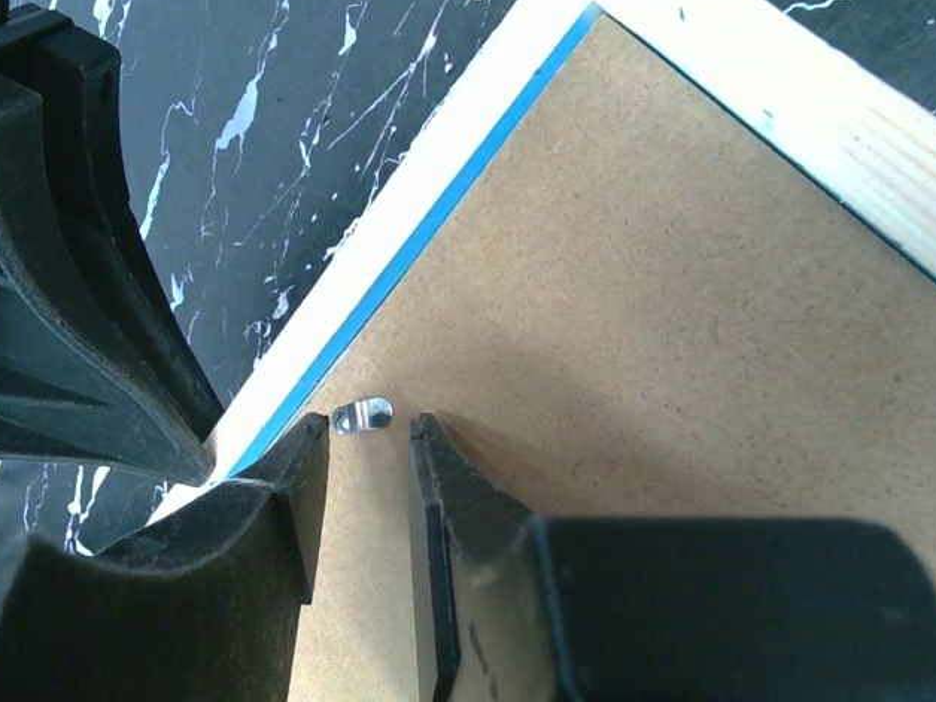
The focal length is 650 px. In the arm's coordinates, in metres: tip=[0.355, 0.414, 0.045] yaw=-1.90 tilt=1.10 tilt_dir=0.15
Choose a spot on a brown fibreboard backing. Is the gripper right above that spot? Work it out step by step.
Brown fibreboard backing: pixel (678, 351)
Where the gripper would land: (401, 423)
Gap right in the image ≈ 0.066 m
Gap up in the image ≈ 0.016 m
Image right, in the arm's axes = (cos(yaw), sin(yaw)) = (cos(-1.90), sin(-1.90)) = (-0.323, -0.946)
Image up, in the arm's axes = (-sin(yaw), cos(yaw)) = (0.946, -0.323)
Move = gap right * image right + gap up * image up = 0.066 * (-0.323, -0.946) + 0.016 * (0.946, -0.323) = (-0.006, -0.068) m
Target = tip + move = (0.355, 0.414) + (-0.006, -0.068) = (0.349, 0.346) m
Length of the move = sqrt((-0.006)^2 + (-0.068)^2) = 0.068 m
Lined up (within 0.02 m)? 0.068 >= 0.02, so no
